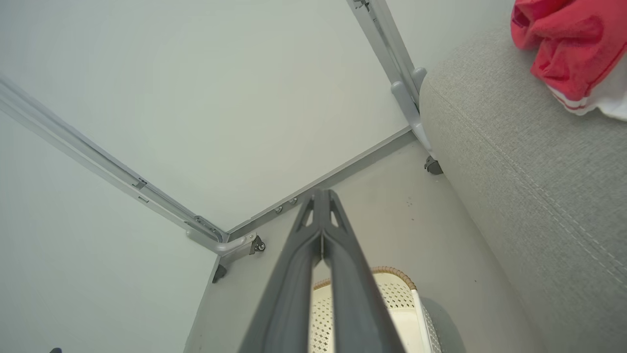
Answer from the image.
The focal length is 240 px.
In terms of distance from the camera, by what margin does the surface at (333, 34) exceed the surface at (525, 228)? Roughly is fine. 43 centimetres
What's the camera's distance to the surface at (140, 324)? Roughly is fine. 69 centimetres
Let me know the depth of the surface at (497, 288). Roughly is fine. 44 centimetres
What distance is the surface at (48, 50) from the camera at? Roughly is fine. 66 centimetres
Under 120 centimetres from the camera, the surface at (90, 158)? yep
